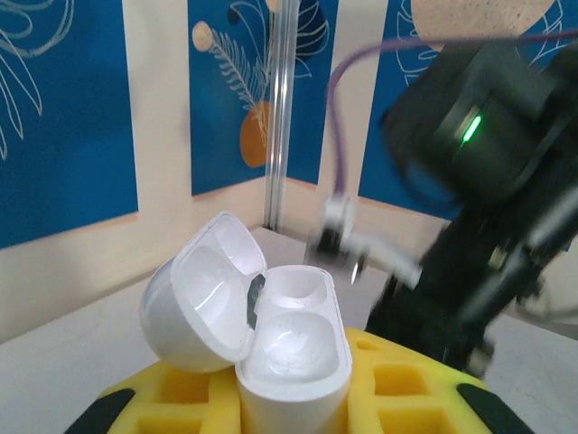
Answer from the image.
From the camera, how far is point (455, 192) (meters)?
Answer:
0.183
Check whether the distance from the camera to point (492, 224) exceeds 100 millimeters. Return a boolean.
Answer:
true
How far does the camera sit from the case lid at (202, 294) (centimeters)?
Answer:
6.2
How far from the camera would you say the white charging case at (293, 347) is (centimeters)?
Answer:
6.4
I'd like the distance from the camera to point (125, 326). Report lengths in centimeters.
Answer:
54.4
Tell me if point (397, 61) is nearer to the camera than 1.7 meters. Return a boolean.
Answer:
true
